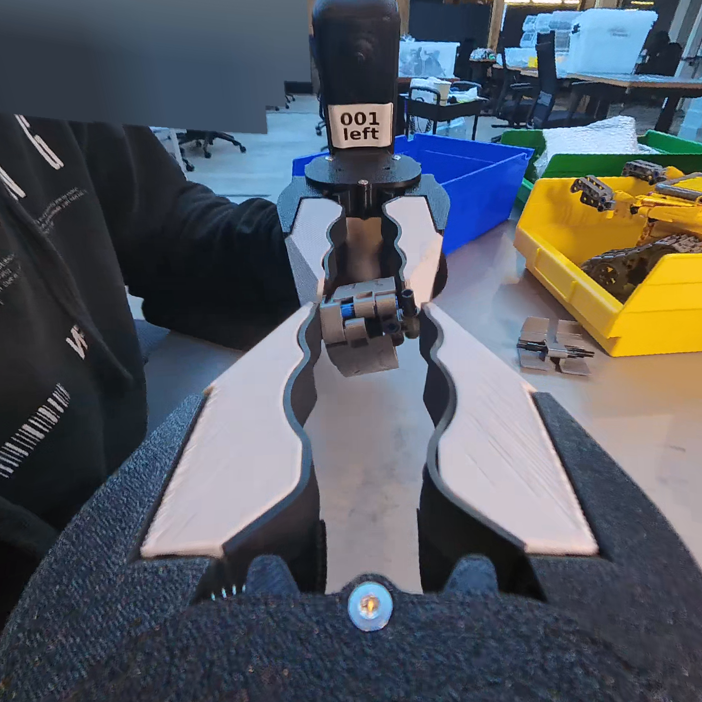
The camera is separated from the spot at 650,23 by 305.4 centimeters.
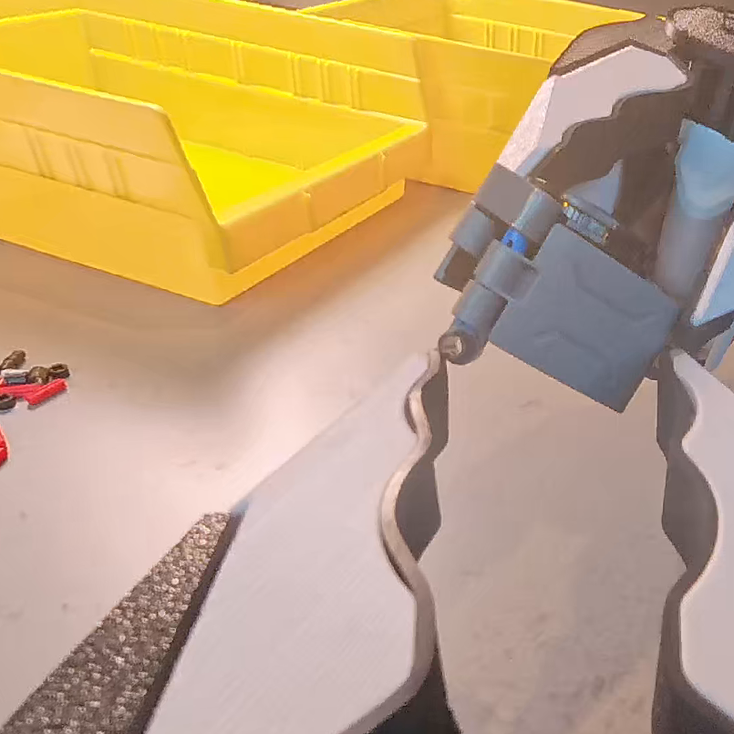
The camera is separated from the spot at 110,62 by 64.2 centimeters.
